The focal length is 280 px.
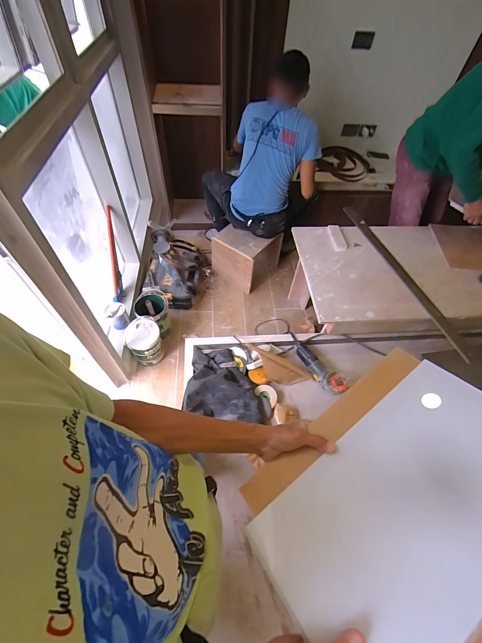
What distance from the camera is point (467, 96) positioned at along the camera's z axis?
3.993ft

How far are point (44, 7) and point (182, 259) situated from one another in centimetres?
118.6

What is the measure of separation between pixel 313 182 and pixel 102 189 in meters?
1.29

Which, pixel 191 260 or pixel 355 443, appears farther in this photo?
pixel 191 260

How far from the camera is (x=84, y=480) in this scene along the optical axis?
220mm

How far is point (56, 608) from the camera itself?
0.17 m

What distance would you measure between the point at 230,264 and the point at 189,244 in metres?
0.47

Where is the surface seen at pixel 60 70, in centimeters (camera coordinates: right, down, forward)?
(-68.9, -95.8, 106.9)

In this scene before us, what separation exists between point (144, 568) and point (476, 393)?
0.52 meters

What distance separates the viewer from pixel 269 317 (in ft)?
6.01

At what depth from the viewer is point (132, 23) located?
1348 mm

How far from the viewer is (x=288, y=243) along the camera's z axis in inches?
86.87

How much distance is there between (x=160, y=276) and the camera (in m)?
1.81

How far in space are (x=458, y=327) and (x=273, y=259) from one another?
46.12 inches

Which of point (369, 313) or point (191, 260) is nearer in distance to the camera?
point (369, 313)

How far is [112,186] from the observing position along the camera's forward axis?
4.605 ft

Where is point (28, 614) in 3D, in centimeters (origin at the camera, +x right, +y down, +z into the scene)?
(-11.6, 16.0, 15.3)

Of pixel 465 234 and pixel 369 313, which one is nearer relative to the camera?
pixel 369 313

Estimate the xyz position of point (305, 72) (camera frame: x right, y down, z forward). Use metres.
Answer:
(0.432, -1.659, 1.867)

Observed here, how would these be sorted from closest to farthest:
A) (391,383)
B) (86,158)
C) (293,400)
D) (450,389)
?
(450,389), (391,383), (293,400), (86,158)

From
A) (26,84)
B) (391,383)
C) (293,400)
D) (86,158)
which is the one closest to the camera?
(391,383)

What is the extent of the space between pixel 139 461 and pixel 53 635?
144 mm

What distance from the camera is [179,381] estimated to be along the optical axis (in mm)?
1590
